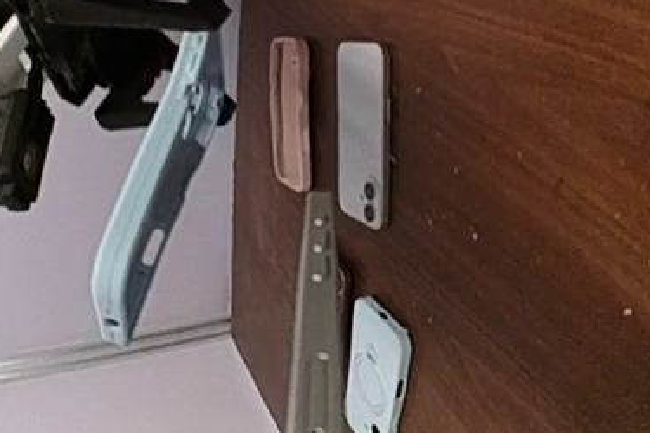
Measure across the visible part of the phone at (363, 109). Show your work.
Physical span ≈ 14.6 cm
Endpoints: (363, 42), (363, 222)
Apparent span = 222 - 42 = 180 px
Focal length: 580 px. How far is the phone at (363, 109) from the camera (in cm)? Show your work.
Depth = focal length * physical span / apparent span = 580 * 14.6 / 180 = 47.0 cm
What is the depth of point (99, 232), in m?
0.85
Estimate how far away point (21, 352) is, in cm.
89.7
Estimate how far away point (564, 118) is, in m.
0.28
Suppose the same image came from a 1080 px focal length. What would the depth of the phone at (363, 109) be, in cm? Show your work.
Depth = focal length * physical span / apparent span = 1080 * 14.6 / 180 = 87.6 cm
